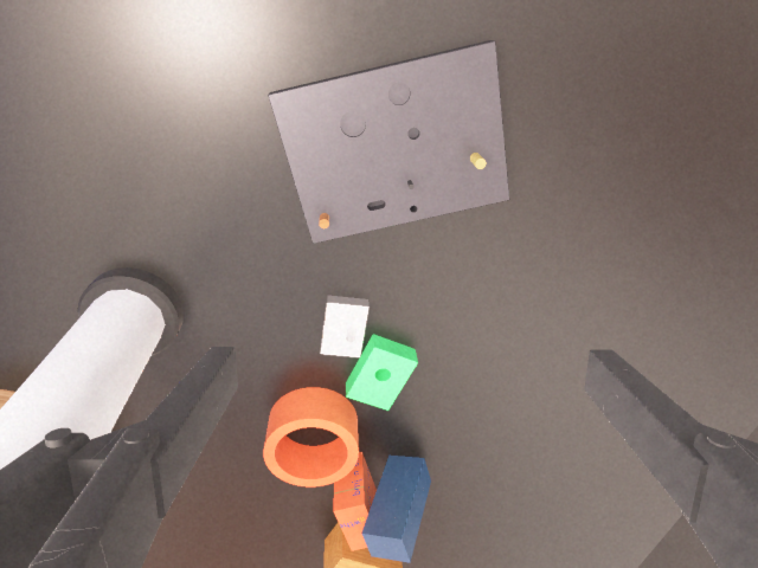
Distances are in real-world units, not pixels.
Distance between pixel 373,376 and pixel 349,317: 0.071 m
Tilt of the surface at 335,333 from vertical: 90°
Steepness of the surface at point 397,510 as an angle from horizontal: 90°
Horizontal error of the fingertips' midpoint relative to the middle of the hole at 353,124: 0.015 m
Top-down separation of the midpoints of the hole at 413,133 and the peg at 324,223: 0.104 m
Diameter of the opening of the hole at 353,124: 0.021 m
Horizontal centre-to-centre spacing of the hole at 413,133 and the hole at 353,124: 0.050 m
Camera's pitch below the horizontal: 61°
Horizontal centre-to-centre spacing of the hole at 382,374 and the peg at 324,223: 0.176 m
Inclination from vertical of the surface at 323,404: 0°
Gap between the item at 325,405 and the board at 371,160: 0.176 m
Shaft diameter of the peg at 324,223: 0.009 m
